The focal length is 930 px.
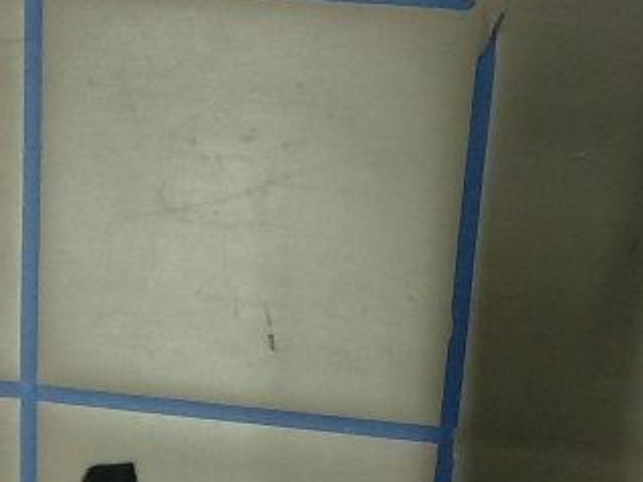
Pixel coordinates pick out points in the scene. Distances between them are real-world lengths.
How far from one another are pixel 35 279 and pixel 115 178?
7.6cm

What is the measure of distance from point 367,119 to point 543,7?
0.106 m

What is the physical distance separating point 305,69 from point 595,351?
0.709ft

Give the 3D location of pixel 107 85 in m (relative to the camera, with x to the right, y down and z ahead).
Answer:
(-0.114, -0.083, 0.497)

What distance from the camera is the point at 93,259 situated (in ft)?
1.706

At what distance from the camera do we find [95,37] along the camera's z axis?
49.2 cm

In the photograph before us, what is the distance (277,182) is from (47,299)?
14.8 centimetres

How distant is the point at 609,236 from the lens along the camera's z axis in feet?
1.602

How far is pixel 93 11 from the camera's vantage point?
48.9 centimetres

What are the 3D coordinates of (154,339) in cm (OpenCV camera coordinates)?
(-9.4, 5.5, 52.7)

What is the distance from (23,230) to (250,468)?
0.185 meters

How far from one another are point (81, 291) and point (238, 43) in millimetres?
165

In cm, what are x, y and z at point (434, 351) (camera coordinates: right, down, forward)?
(6.2, 6.0, 51.2)

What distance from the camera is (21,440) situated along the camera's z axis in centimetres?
54.9

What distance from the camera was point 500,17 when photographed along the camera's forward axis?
1.538 feet

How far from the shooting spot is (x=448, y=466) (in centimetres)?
52.6

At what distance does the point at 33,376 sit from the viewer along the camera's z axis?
1.770ft

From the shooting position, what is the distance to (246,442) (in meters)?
0.535
